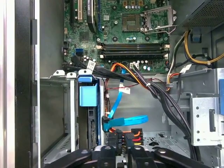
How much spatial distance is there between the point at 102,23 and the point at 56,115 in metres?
0.230

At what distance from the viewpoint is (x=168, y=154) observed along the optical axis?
10.4 cm

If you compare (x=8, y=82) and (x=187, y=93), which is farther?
(x=8, y=82)

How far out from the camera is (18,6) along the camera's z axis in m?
0.165

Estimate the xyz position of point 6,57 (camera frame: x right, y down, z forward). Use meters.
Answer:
(-0.262, -0.070, 0.343)

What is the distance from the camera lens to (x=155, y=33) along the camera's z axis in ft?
1.058

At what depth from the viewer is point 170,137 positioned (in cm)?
31.9

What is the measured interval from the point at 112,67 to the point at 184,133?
0.563 feet

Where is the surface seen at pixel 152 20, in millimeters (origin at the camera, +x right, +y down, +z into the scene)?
(97, -151, 323)

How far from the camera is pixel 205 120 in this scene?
173mm

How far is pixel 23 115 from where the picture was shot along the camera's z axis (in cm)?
16.3

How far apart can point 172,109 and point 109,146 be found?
0.141 metres

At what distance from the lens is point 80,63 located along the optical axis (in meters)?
0.259

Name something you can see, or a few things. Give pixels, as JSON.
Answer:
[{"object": "disk wire", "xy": [120, 141]}]

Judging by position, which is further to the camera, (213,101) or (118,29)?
(118,29)

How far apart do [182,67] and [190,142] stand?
0.190m

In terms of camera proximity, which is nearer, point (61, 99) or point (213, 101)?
point (213, 101)

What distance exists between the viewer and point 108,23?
1.066 feet
